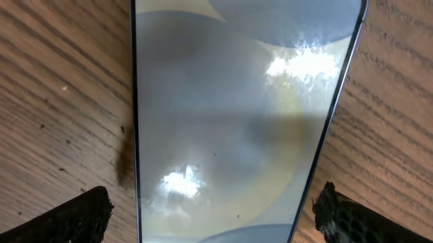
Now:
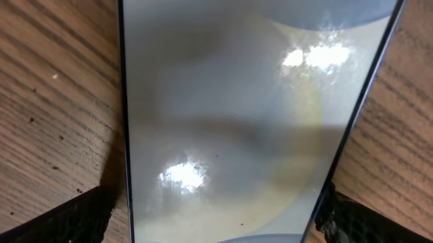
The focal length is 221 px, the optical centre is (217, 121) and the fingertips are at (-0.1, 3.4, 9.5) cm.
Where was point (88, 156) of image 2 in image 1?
[92, 158]
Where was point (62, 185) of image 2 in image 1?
[67, 185]
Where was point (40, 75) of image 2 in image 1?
[52, 87]
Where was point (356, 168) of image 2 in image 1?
[328, 164]
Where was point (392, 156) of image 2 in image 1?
[357, 153]
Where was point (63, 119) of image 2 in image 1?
[71, 125]
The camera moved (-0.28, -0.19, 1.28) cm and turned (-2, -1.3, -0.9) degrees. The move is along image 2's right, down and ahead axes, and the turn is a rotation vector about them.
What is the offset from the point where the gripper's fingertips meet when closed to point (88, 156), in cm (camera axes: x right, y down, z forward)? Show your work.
Same point in image 1: (92, 158)
Lens distortion: small, but there's too little parallax to triangulate reliably
Depth ≈ 8.9 cm
Right of the camera = (x - centre x) * depth / focal length = (88 - 217) * 8.9 / 221 = -5.2 cm
Down from the camera = (y - centre y) * depth / focal length = (156 - 121) * 8.9 / 221 = 1.4 cm
Offset = (right, down, depth) - fingertips = (-5.2, 1.4, 8.9) - (-0.1, 3.4, 9.5) = (-5.1, -2.0, -0.6) cm
Is that point where the fingertips would close? no
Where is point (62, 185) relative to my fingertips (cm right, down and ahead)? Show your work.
Same point in image 1: (67, 185)
Lens distortion: small
With the camera's turn undone = (67, 185) rotated by (2, 1.3, 0.9) degrees = (75, 174)
Disparity in x = 75 - 62 = 13 px
Pixels from centre = 75 - 217 = -142 px
Depth = (focal length * move right - pixels from centre * move ahead) / disparity = (221 * (-0.28) - (-142) * 1.28) / 13 = (-61.88 - (-181.76)) / 13 = 119.88 / 13 = 9.2 cm
Right of the camera = (x - centre x) * depth / focal length = (62 - 217) * 9.2 / 221 = -6.5 cm
Down from the camera = (y - centre y) * depth / focal length = (185 - 121) * 9.2 / 221 = 2.7 cm
Offset = (right, down, depth) - fingertips = (-6.5, 2.7, 9.2) - (-0.1, 3.4, 9.5) = (-6.4, -0.7, -0.3) cm
Is that point where the fingertips would close? no
